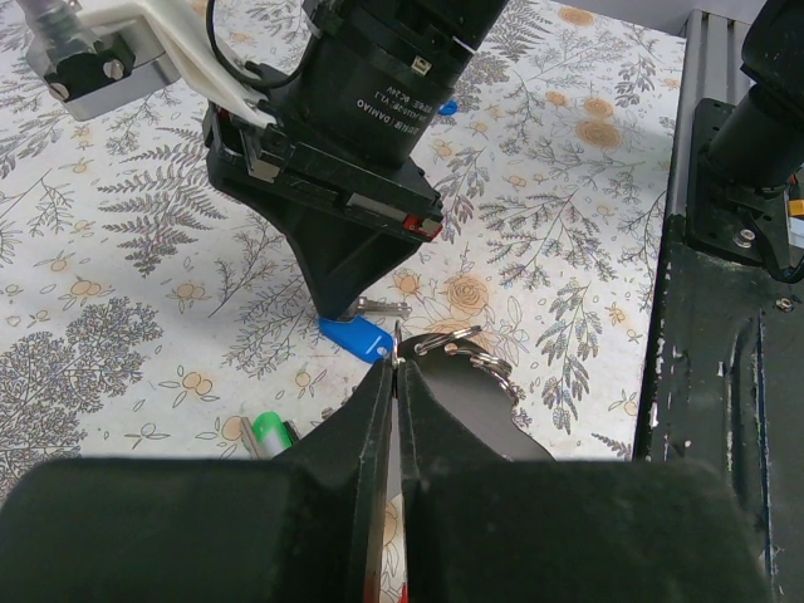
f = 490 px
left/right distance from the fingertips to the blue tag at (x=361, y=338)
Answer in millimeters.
21 left
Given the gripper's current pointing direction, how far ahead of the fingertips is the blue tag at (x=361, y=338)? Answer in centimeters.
8.3
